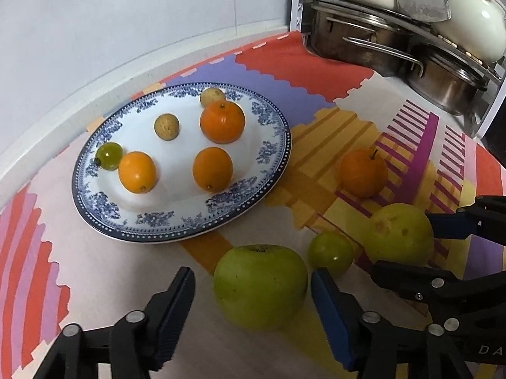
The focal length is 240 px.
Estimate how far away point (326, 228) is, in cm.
16.9
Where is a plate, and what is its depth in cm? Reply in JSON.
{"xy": [175, 211], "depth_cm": 16.8}
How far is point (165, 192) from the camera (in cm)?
18.4
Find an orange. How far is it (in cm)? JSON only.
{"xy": [222, 120], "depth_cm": 19.3}
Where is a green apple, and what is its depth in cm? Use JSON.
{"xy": [260, 282], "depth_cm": 10.2}
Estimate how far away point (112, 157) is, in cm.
18.6
